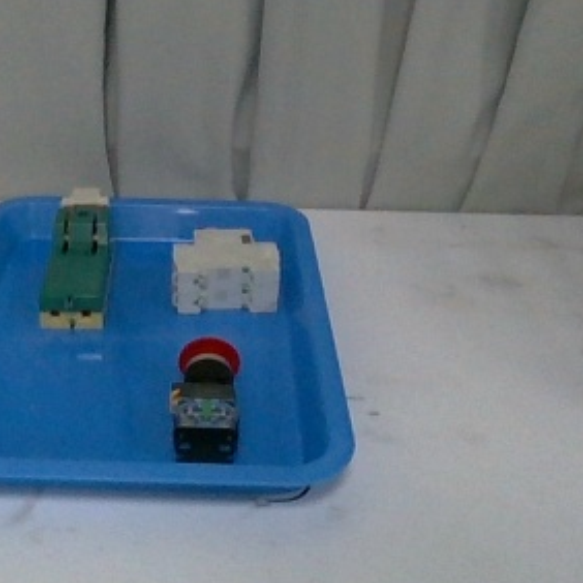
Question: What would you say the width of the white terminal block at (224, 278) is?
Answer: That'd be about 75mm.

